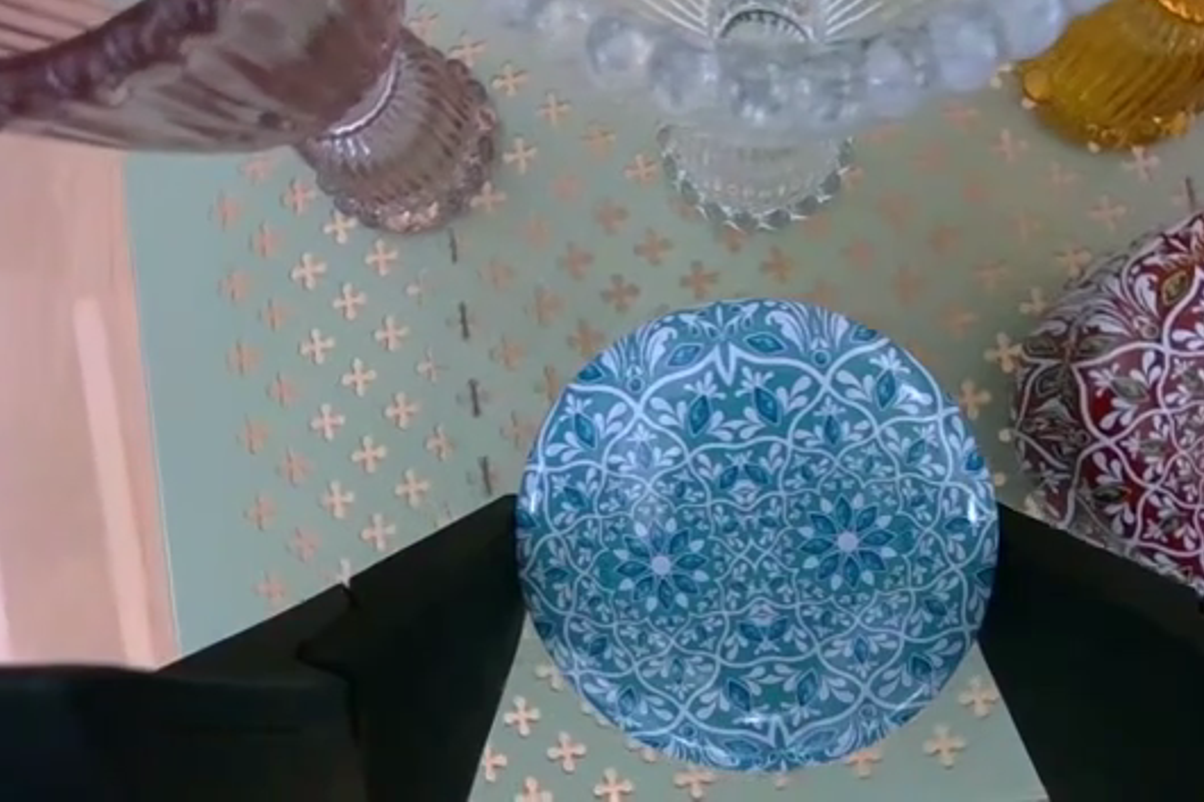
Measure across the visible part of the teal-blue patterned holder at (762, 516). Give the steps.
Physical span ≈ 5.9 cm
Edge pixels: (516, 535), (998, 535)
Span in the image = 998 - 516 = 482 px
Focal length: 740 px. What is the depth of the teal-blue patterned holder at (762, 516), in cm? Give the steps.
Depth = focal length * physical span / span in the image = 740 * 5.9 / 482 = 9.1 cm
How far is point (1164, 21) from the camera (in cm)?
12.1
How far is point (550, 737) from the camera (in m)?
0.143
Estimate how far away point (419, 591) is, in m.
0.073
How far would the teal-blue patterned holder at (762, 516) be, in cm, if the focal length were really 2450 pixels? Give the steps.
Depth = focal length * physical span / span in the image = 2450 * 5.9 / 482 = 30.0 cm
